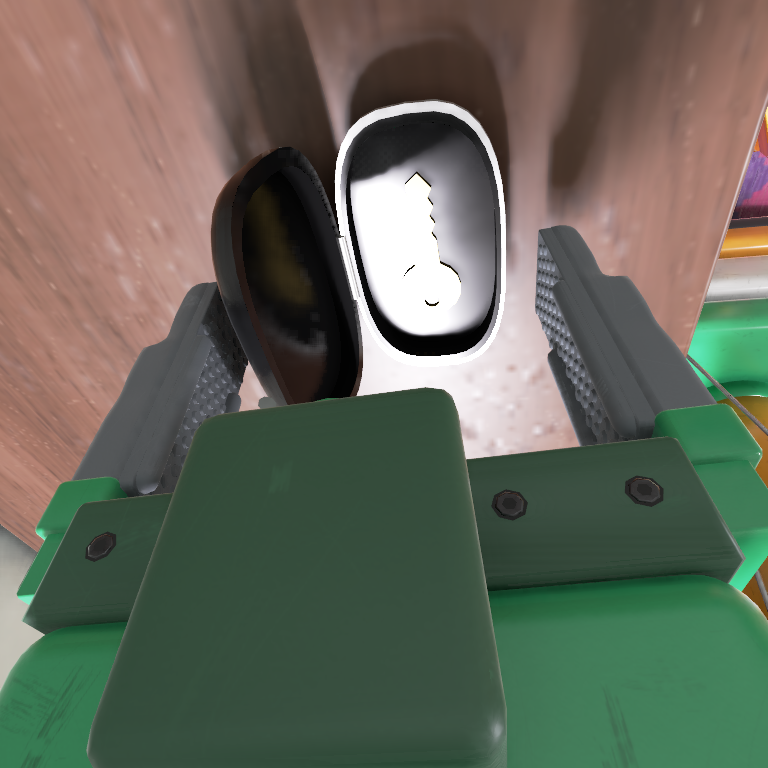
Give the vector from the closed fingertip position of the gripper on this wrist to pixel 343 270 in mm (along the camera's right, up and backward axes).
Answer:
(-13, 10, -12)

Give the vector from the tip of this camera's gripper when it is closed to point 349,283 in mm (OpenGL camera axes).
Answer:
(-11, 7, -17)

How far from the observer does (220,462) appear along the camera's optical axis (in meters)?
0.054

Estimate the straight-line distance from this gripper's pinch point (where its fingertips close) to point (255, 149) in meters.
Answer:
0.063

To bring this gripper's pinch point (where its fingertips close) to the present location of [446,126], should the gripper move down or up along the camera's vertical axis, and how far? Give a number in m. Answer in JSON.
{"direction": "up", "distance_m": 0.047}

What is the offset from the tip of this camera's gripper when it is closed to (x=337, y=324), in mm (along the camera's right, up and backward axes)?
(-17, -6, -29)

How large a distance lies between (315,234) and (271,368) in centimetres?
5.1

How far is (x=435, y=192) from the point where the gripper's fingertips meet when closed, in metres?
0.037

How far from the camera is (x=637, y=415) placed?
0.088 m

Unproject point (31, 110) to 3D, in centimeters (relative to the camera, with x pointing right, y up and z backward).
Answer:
(-11.3, 8.8, -15.9)

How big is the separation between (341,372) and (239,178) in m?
0.088

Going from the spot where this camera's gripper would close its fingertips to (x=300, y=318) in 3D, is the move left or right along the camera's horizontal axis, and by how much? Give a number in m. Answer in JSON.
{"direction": "left", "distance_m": 0.026}

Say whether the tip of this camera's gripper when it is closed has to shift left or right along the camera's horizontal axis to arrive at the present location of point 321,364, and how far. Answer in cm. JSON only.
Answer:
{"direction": "left", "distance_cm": 2.2}

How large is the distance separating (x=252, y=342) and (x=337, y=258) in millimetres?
49

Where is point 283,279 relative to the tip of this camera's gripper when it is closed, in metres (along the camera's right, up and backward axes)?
(-0.030, 0.003, 0.006)

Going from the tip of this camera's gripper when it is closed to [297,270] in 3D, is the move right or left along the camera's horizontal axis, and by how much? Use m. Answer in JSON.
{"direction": "left", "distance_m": 0.026}

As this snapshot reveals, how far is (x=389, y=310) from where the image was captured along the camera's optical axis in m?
0.192

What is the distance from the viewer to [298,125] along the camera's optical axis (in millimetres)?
154

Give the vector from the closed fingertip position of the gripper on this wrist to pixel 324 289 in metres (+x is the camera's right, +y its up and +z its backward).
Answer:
(-0.020, 0.005, -0.017)

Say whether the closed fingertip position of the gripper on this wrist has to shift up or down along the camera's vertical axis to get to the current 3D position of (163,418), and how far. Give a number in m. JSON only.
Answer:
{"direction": "down", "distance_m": 0.036}
